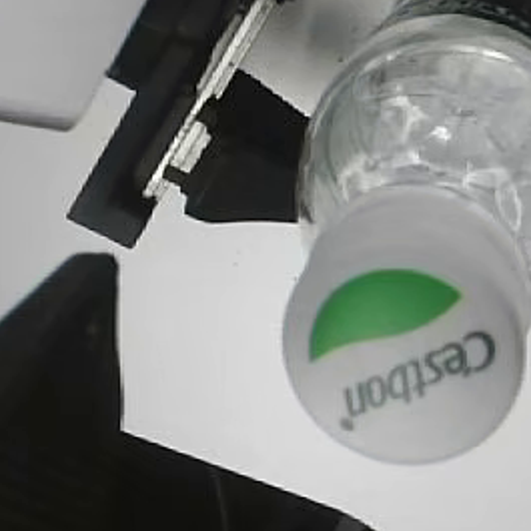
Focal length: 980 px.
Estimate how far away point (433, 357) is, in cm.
11.7
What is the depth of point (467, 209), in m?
0.128
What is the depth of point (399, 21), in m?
0.207
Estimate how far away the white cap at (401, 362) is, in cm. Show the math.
True size ≈ 3.4 cm
Opposite edges: (387, 459), (427, 189)
Size in pixels = √((427 − 387)² + (459 − 189)²) = 273 px
Depth = focal length × true size / size in pixels = 980 × 3.4 / 273 = 12.2 cm
